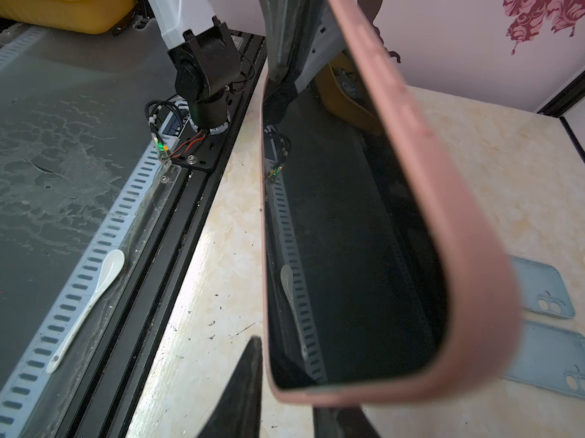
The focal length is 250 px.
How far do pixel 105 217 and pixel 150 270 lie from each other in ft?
0.334

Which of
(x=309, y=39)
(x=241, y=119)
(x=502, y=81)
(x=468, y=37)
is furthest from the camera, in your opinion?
(x=502, y=81)

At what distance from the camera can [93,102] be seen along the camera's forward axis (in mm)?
425

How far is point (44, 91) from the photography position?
1.378 ft

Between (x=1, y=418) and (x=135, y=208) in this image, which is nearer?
(x=1, y=418)

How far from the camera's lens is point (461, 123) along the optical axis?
53.5 centimetres

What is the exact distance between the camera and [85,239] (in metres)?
0.317

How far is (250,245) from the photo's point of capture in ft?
1.146

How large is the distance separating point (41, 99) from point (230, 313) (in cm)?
49.1

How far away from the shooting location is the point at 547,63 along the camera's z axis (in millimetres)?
560

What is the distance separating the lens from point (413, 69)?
609 mm

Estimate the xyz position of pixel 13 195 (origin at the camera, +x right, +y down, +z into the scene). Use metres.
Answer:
(-0.390, -0.031, 0.329)

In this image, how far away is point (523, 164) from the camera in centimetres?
50.0

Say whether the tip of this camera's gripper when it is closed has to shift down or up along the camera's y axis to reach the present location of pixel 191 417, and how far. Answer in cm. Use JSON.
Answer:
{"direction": "down", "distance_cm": 14.5}

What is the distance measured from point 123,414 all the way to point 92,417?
29 mm

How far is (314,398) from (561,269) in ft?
1.727

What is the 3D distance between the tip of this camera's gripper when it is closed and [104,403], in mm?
278

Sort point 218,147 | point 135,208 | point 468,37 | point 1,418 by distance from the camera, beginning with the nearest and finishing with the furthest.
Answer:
point 1,418, point 135,208, point 218,147, point 468,37

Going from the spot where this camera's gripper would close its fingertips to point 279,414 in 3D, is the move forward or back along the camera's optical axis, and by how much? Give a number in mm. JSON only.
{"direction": "forward", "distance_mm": 173}

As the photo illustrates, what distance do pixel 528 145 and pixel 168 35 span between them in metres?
0.696

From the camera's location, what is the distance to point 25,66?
0.442 meters

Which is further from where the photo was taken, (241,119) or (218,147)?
(241,119)

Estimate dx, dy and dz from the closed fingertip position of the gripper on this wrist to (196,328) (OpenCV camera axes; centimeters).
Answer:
(-11.1, 7.5, 19.9)

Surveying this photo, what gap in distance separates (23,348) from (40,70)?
1.570 ft

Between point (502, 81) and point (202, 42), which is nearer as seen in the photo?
point (202, 42)

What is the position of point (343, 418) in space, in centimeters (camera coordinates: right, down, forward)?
(1.2, 4.4, 6.0)

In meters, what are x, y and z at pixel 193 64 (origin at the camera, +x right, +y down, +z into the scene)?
(-0.124, -0.182, 0.297)
